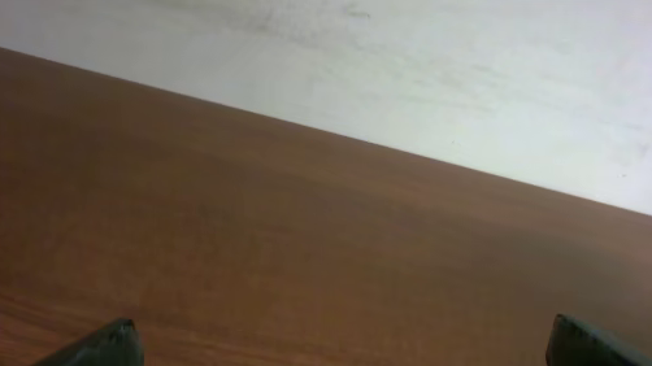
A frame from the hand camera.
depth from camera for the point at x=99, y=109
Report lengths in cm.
52.7
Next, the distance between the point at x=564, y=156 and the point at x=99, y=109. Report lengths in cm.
63.4
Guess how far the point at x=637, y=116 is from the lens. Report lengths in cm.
56.3
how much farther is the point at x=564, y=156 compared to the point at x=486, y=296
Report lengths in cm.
22.1
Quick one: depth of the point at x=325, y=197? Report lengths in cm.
46.8
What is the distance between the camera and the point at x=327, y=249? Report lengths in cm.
39.2
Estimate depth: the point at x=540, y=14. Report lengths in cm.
51.6
